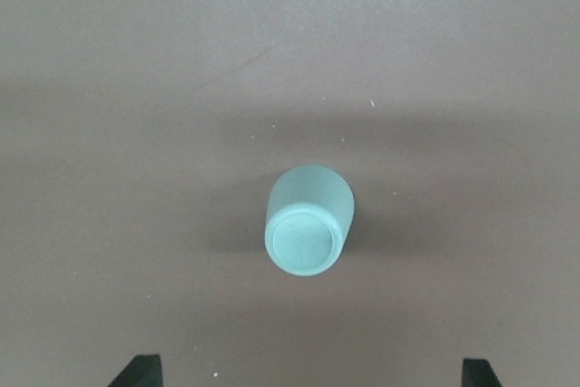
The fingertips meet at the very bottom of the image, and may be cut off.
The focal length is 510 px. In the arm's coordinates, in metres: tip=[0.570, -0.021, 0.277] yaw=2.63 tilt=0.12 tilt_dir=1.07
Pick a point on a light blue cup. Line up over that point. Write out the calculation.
Light blue cup: at (311, 200)
Where the gripper would land: (333, 188)
Error right in the image: about -0.015 m
Error up in the image: about 0.001 m
Image right, in the arm's axes = (cos(yaw), sin(yaw)) = (cos(2.63), sin(2.63)) = (-0.872, 0.490)
Image up, in the arm's axes = (-sin(yaw), cos(yaw)) = (-0.490, -0.872)
Move = error right * image right + error up * image up = -0.015 * (-0.872, 0.490) + 0.001 * (-0.490, -0.872) = (0.013, -0.008) m
Target = tip + move = (0.570, -0.021) + (0.013, -0.008) = (0.583, -0.029) m
Distance to move = sqrt(0.013^2 + (-0.008)^2) = 0.015 m
Lined up to begin with (within 0.02 m)? 0.015 < 0.02, so yes
